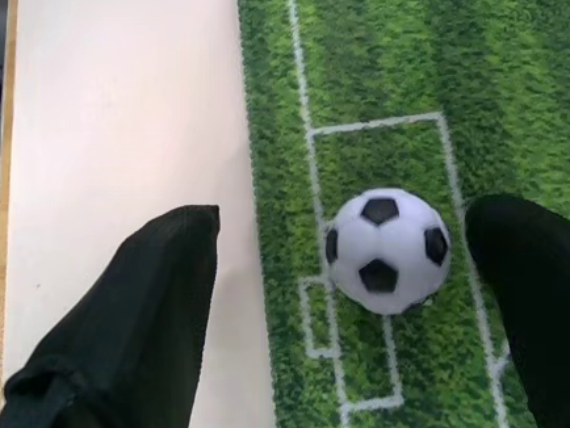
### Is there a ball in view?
Yes.

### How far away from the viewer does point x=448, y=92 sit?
Its depth is about 11.4 cm.

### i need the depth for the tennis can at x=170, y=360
No tennis can in view, so I can't say.

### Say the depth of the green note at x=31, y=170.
I don't see any green note in this image.

